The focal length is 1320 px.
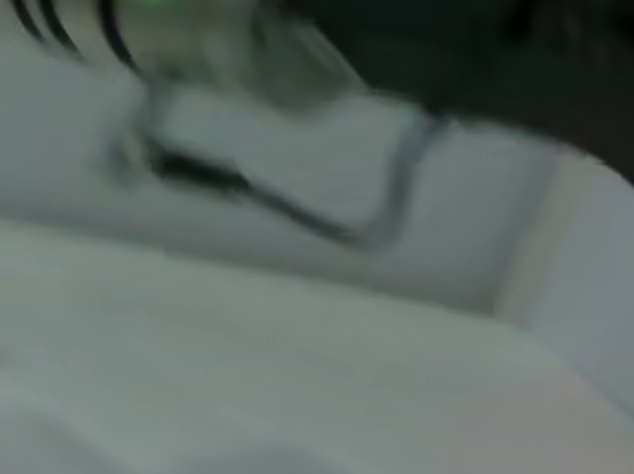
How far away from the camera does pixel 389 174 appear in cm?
76.3

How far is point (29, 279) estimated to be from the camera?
649 millimetres

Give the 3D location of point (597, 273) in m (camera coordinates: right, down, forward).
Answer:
(0.154, 0.020, 0.761)

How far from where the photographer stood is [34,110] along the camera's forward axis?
2.232ft

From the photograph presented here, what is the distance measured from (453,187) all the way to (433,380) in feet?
0.420

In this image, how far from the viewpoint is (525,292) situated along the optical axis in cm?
80.6

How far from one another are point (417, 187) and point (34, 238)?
223mm

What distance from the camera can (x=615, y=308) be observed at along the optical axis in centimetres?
74.9

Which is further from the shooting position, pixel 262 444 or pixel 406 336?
pixel 406 336

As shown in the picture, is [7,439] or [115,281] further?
[115,281]

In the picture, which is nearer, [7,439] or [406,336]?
[7,439]

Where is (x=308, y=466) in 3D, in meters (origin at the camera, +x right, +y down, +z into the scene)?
(-0.004, 0.095, 0.559)

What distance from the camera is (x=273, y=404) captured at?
1.998 ft

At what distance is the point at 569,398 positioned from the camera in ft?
2.444

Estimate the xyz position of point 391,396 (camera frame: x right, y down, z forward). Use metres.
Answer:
(0.036, 0.078, 0.665)

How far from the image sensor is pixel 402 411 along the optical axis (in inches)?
25.67

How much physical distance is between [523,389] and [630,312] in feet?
0.233

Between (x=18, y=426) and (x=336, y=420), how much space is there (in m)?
0.167

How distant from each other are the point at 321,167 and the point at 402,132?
0.051 meters

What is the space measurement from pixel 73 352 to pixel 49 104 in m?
0.156

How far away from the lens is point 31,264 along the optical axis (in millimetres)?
668
